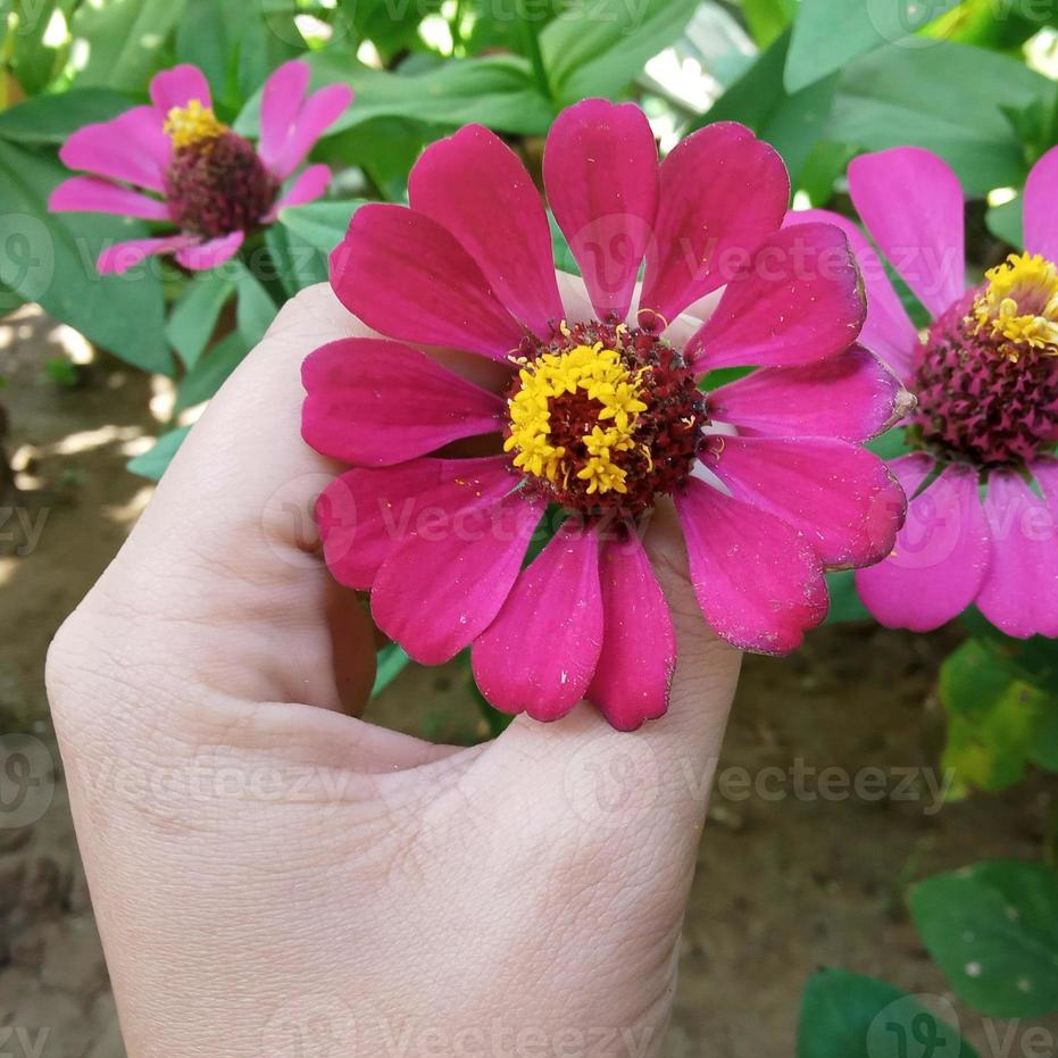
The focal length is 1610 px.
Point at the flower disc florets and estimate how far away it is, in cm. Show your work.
Location: (604, 417)
Edge pixels: (516, 378), (694, 459)
Span in pixels = sqrt((694 - 516)^2 + (459 - 378)^2) = 196 px
Physical span: about 2.0 cm
Distance = focal length * physical span / span in pixels = 1610 * 2.0 / 196 = 16.4 cm
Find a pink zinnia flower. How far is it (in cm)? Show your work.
Location: (598, 411)
Edge pixels: (410, 652), (780, 163)
Span in pixels = sqrt((780 - 410)^2 + (652 - 163)^2) = 613 px
Physical span: about 6.2 cm
Distance = focal length * physical span / span in pixels = 1610 * 6.2 / 613 = 16.3 cm
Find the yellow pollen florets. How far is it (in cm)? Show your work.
Location: (605, 430)
Edge pixels: (566, 484), (584, 344)
Span in pixels = sqrt((584 - 566)^2 + (484 - 344)^2) = 141 px
Physical span: about 1.4 cm
Distance = focal length * physical span / span in pixels = 1610 * 1.4 / 141 = 16.0 cm
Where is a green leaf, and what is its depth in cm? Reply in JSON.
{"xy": [25, 232], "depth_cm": 23.3}
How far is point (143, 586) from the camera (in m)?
0.168
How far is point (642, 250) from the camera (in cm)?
16.3
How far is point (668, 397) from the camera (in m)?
0.167
